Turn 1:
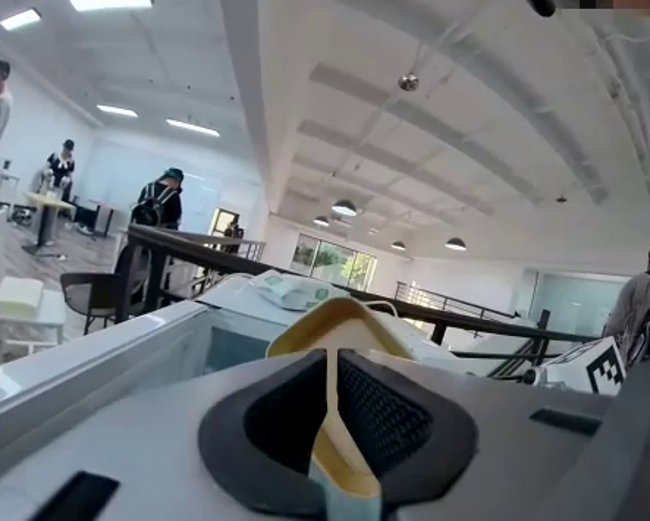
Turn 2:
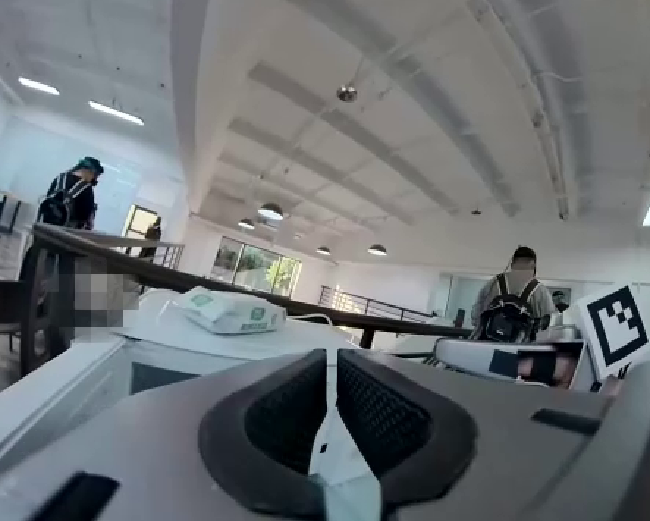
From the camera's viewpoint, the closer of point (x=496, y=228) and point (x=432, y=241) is point (x=496, y=228).
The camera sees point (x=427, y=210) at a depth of 19ft.
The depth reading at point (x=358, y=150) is 13ft.
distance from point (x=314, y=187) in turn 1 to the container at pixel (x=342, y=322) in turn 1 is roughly 22ft
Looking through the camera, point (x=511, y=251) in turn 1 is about 16ft away.
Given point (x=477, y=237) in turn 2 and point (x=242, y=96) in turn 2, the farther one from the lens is point (x=477, y=237) in turn 2.
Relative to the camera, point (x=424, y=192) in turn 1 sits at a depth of 18ft.
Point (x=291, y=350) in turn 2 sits 1ft from the camera.
